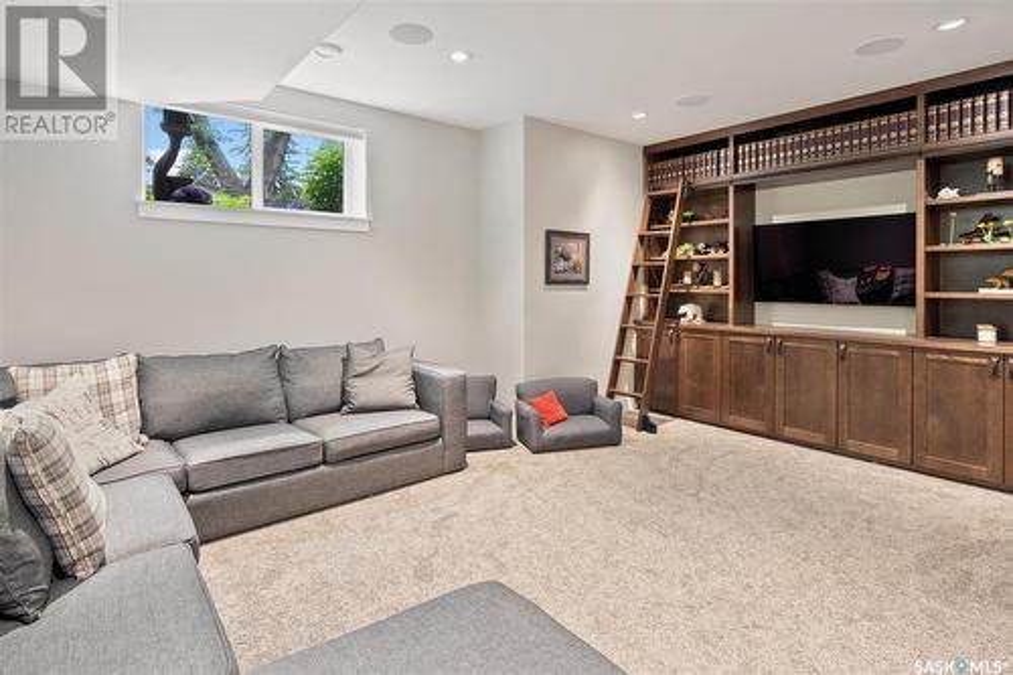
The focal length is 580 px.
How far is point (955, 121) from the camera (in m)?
3.84
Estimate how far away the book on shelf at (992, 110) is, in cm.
368.2
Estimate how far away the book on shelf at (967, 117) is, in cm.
378.5
